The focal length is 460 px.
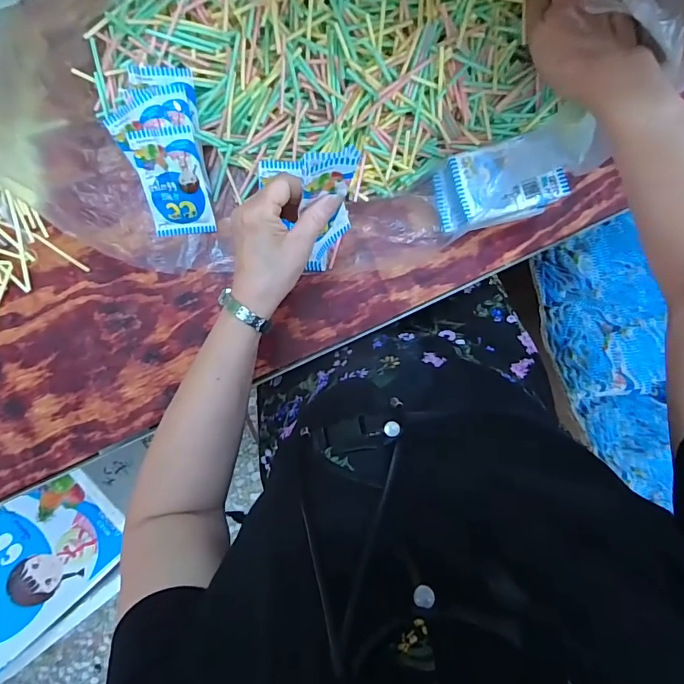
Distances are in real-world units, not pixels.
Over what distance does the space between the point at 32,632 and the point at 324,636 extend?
0.95 m

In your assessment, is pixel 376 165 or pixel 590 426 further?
pixel 590 426

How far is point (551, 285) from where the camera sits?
67.2 centimetres

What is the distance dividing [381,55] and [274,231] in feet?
0.66

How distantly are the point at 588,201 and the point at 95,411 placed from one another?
1.976 feet

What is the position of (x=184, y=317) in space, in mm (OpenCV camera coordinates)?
(-175, -27, 510)

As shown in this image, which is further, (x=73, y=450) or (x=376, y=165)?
(x=73, y=450)

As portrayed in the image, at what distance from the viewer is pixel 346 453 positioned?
316mm

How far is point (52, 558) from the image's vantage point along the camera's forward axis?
901mm

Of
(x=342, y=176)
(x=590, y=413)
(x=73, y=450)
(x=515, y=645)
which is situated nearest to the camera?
(x=515, y=645)

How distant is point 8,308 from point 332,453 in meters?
0.42

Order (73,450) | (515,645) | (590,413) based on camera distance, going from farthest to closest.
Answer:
(590,413), (73,450), (515,645)

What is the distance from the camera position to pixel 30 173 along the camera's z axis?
0.47 m

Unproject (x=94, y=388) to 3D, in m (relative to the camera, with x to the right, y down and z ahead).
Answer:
(-0.278, 0.053, 0.517)

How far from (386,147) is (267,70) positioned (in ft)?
0.44

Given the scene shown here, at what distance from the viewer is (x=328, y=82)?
1.448ft

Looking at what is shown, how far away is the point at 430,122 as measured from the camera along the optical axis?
448 mm

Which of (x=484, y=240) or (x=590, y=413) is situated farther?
(x=590, y=413)

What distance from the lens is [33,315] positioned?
50.8cm

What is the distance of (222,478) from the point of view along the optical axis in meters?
0.42

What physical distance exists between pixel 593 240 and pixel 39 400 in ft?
2.44

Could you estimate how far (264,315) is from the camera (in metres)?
0.39

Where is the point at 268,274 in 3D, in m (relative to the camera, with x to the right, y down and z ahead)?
(-0.060, -0.056, 0.376)
